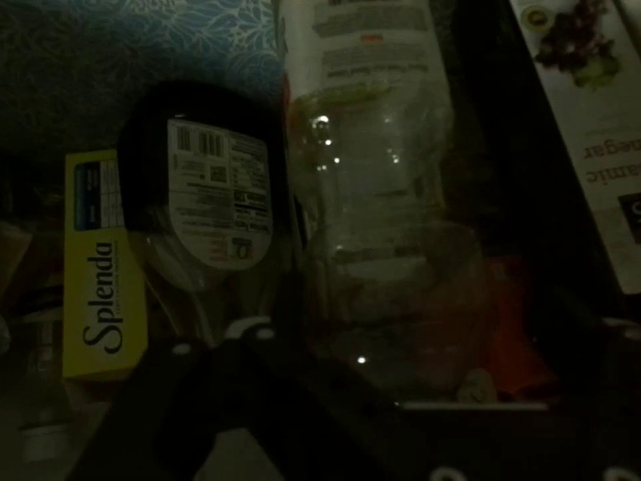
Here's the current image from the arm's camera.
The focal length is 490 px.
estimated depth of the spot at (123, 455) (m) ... 0.08
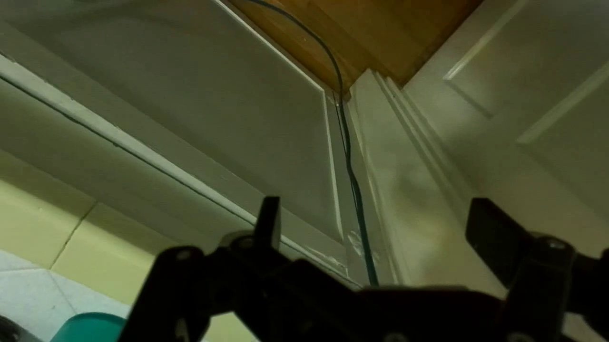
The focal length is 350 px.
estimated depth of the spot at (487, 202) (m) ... 0.15
